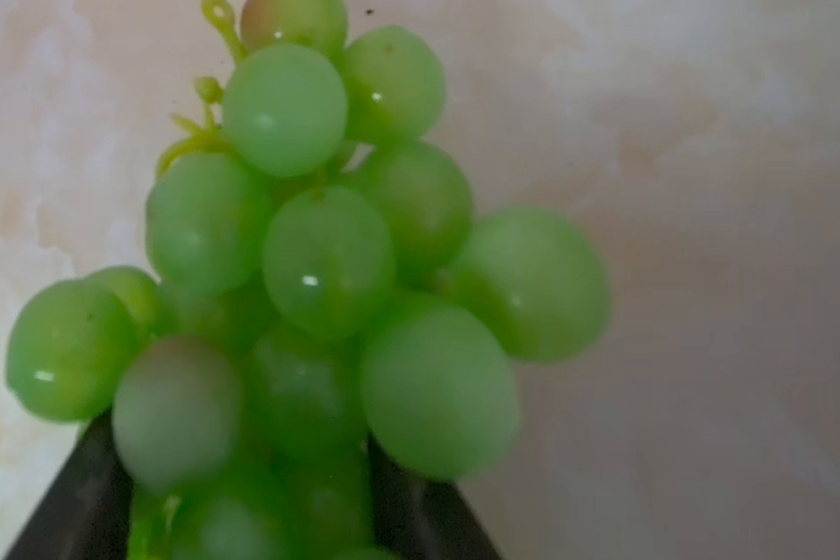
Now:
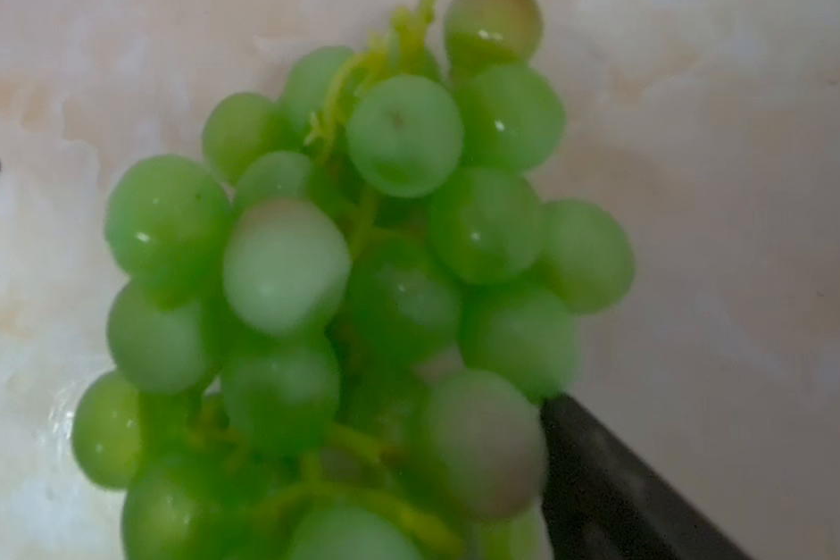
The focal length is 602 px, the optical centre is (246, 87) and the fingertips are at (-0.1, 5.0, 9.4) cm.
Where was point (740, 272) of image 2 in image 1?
[795, 369]
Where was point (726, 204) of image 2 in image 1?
[770, 286]
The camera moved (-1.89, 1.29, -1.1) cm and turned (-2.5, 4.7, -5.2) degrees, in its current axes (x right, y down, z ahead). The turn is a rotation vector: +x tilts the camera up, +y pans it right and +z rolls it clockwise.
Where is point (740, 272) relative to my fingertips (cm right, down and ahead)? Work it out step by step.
Same point in image 1: (795, 369)
Lens distortion: small
With the camera's turn undone = (795, 369) rotated by (2.5, -4.7, 5.2) degrees = (678, 363)
Parallax in y = 363 − 272 = 91 px
Pixels from centre = 363 − 87 = 276 px
Depth = (focal length × move down − pixels from centre × move ahead) / parallax = (602 × 1.29 − 276 × (-1.1)) / 91 = (776.58 − (-303.6)) / 91 = 1080.18 / 91 = 11.9 cm
Right of the camera ≈ 9.8 cm
Down from the camera ≈ 3.4 cm
Offset = (right, down, depth) − fingertips = (9.8, 3.4, 11.9) − (-0.1, 5.0, 9.4) = (9.9, -1.6, 2.5) cm
Between the fingers? no
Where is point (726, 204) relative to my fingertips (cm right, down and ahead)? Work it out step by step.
Same point in image 1: (770, 286)
Lens distortion: small
With the camera's turn undone = (770, 286) rotated by (2.5, -4.7, 5.2) degrees = (665, 287)
Parallax in y = 287 − 204 = 83 px
Pixels from centre = 287 − 87 = 200 px
Depth = (focal length × move down − pixels from centre × move ahead) / parallax = (602 × 1.29 − 200 × (-1.1)) / 83 = (776.58 − (-220)) / 83 = 996.58 / 83 = 12.0 cm
Right of the camera = (x − centre x) × depth / focal length = (726 − 246) × 12.0 / 602 = 9.6 cm
Down from the camera = (y − centre y) × depth / focal length = (204 − 87) × 12.0 / 602 = 2.3 cm
Offset = (right, down, depth) − fingertips = (9.6, 2.3, 12.0) − (-0.1, 5.0, 9.4) = (9.7, -2.7, 2.6) cm
Between the fingers? no
